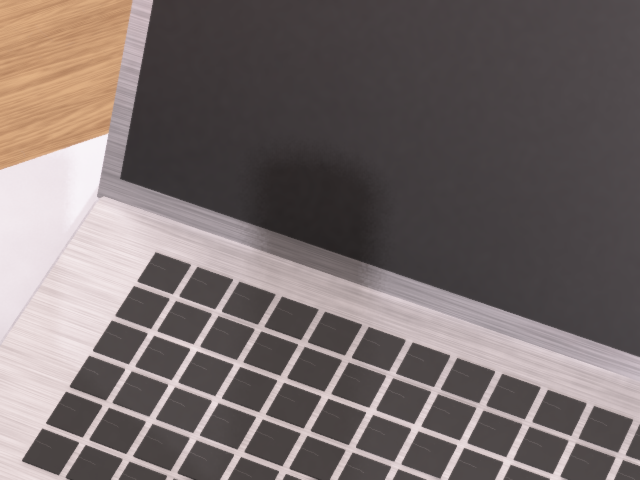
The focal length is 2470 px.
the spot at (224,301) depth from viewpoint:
0.99 m
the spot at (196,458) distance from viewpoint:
0.94 m
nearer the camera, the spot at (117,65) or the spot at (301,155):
The spot at (301,155)
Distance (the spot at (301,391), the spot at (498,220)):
0.10 m
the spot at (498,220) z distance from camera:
0.96 m
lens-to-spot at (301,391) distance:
0.96 m
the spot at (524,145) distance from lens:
0.95 m
